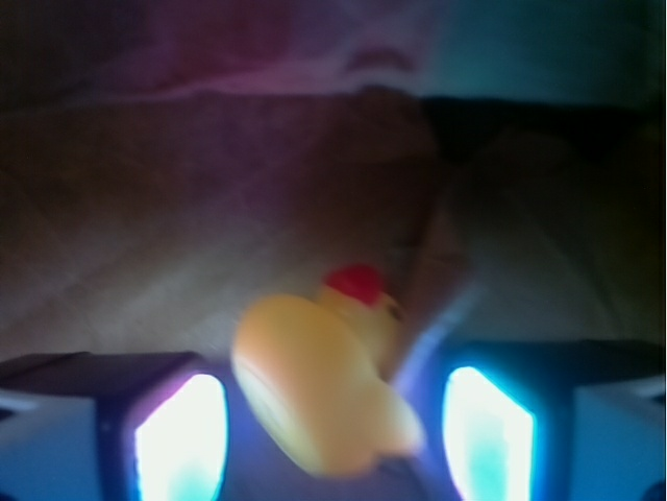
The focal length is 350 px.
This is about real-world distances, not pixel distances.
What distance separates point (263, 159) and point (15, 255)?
54 mm

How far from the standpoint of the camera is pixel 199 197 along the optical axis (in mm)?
73

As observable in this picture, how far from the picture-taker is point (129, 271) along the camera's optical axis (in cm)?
7.0

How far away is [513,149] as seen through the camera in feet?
0.258

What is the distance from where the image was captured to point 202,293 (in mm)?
74

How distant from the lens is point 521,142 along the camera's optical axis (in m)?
0.078

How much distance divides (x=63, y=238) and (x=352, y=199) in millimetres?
61

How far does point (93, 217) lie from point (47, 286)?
17mm

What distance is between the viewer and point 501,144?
7.9cm

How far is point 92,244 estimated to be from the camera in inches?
2.68

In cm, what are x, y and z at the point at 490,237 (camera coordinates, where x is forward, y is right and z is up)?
(7.6, 3.9, 0.4)

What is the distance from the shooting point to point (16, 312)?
0.217 feet

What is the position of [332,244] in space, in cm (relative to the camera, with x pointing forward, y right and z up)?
(7.7, 0.4, 0.2)

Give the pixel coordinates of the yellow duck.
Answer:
(319, 381)

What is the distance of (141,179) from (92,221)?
0.043 feet
